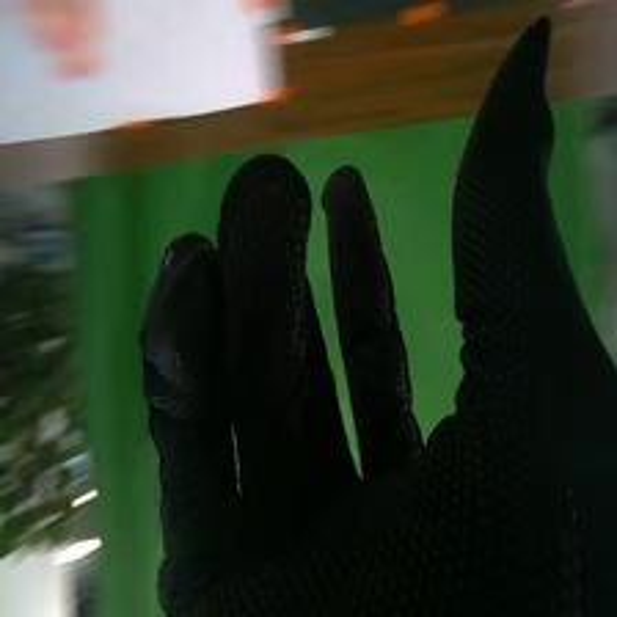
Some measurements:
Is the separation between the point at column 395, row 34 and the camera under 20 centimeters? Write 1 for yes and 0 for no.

0

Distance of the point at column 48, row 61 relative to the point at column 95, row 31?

about 4.7 centimeters

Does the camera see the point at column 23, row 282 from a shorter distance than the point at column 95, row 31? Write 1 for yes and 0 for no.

0

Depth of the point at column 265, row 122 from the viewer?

about 33.5 centimeters

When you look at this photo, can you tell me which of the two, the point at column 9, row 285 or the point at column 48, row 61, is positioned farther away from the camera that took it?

the point at column 9, row 285

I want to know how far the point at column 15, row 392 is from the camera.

about 228.8 centimeters

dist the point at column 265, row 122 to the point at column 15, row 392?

about 293.9 centimeters

